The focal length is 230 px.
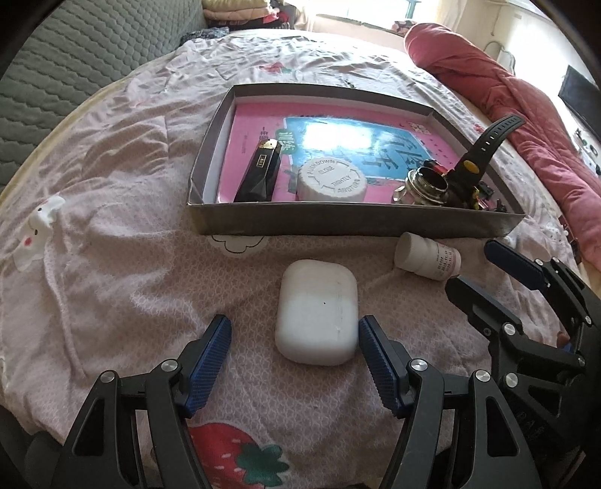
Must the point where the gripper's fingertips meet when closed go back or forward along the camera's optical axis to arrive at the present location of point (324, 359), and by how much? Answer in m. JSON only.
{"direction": "back", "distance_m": 0.024}

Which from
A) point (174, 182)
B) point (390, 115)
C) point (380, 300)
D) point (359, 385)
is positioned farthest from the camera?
point (390, 115)

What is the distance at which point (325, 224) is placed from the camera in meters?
0.134

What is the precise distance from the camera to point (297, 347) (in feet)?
0.344

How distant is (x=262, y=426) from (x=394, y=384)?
70 mm

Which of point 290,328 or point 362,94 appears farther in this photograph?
point 362,94

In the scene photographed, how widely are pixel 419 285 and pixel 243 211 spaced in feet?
0.400

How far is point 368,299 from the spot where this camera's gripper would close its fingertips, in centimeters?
4.5

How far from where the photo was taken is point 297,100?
25.4cm

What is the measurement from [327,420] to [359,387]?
0.024 m

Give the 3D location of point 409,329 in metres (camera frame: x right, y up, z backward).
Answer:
(0.069, -0.044, -0.125)

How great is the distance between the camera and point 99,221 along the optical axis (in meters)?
0.125

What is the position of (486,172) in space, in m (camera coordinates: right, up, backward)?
(0.229, 0.103, -0.195)

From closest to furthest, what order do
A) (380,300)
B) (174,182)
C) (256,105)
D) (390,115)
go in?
(380,300) < (174,182) < (256,105) < (390,115)

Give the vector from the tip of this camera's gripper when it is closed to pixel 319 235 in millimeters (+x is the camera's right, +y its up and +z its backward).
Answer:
(14, 49, -11)

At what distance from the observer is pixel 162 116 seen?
0.226 m

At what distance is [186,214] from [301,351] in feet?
0.389

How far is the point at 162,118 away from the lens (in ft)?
0.735

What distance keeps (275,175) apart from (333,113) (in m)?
0.172

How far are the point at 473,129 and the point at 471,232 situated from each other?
41.2 centimetres

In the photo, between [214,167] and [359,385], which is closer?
[359,385]

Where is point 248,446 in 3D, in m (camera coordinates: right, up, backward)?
(-0.025, -0.096, -0.087)

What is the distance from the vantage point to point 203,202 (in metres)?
0.137

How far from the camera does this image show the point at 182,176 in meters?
0.168

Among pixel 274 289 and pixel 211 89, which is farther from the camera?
pixel 211 89

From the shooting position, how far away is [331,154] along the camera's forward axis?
196mm

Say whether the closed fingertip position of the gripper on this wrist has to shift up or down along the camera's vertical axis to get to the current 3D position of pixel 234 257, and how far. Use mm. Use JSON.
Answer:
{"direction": "up", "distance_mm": 35}
